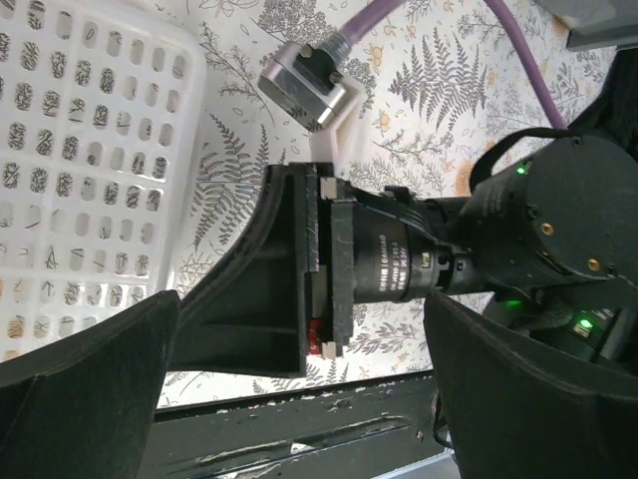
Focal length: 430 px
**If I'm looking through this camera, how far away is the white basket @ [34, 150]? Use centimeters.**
approximately 25.2 cm

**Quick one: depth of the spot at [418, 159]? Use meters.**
approximately 0.453 m

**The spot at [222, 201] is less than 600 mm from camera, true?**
yes

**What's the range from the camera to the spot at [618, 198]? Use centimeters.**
approximately 16.3 cm

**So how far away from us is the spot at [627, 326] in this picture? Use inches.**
approximately 8.8 in

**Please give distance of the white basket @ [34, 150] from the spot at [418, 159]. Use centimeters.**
approximately 34.2 cm

